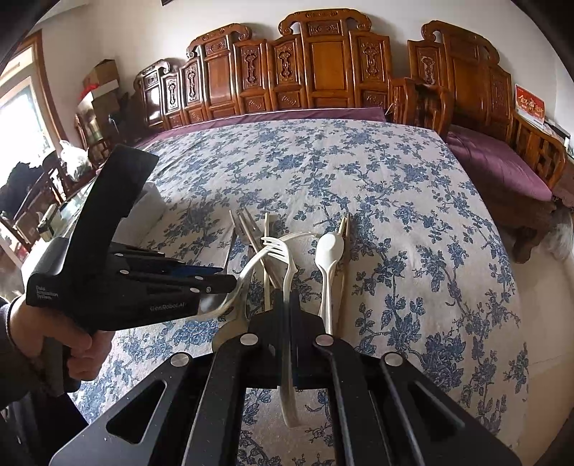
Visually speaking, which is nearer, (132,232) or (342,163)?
(132,232)

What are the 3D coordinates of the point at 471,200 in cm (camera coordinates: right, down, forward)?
(30.1, -6.7, 26.0)

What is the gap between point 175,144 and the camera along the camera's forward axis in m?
0.641

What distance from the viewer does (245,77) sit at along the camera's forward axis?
106.5cm

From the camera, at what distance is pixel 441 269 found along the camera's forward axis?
0.642 feet

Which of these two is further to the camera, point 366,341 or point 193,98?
point 193,98

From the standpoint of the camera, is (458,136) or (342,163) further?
(458,136)

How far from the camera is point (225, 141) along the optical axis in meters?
0.544

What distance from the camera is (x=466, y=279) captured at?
18.0 cm

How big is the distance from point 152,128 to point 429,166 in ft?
6.583

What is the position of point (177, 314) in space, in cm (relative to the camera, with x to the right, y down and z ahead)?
(-6.5, 4.3, 11.6)

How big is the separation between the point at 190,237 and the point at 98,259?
0.206m

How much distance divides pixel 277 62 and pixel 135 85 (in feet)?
4.534

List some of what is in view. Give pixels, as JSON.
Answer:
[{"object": "white fork", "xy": [287, 272]}]

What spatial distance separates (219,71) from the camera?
1.075m

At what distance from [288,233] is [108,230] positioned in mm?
201

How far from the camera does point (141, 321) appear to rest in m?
0.099

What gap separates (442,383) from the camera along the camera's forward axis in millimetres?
121
